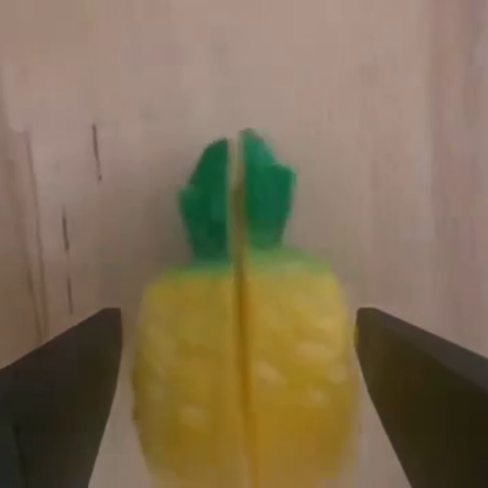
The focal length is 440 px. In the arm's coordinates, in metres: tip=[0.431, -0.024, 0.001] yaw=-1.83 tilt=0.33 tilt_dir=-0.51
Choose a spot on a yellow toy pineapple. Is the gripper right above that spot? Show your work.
Yellow toy pineapple: pixel (244, 377)
Going straight down, the gripper lands at: (246, 321)
Error right in the picture ≈ -0.006 m
Error up in the picture ≈ -0.005 m
Picture right, in the arm's axes = (cos(yaw), sin(yaw)) = (cos(-1.83), sin(-1.83)) = (-0.256, -0.967)
Picture up, in the arm's axes = (-sin(yaw), cos(yaw)) = (0.967, -0.256)
Move = error right × picture right + error up × picture up = -0.006 × (-0.256, -0.967) + (-0.005) × (0.967, -0.256) = (-0.003, 0.007) m
Target = tip + move = (0.431, -0.024) + (-0.003, 0.007) = (0.428, -0.017) m
Distance to move = √((-0.003)² + 0.007²) = 0.008 m
Lined up (within 0.02 m)? 0.008 < 0.02, so yes
